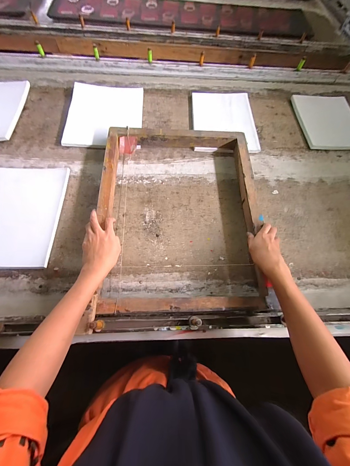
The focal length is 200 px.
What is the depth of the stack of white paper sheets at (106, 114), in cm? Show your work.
Endpoints: (67, 115), (142, 115)
True size: about 24.9 cm
Apparent size = 142 - 67 = 75 px
Distance = focal length * true size / apparent size = 200 * 24.9 / 75 = 66.4 cm
